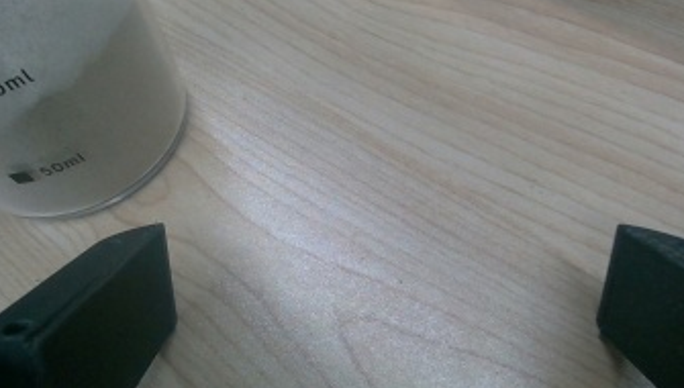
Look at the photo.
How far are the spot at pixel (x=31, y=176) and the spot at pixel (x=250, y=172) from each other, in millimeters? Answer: 41 millimeters.
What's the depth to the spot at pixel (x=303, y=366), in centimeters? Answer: 8.0 centimeters.
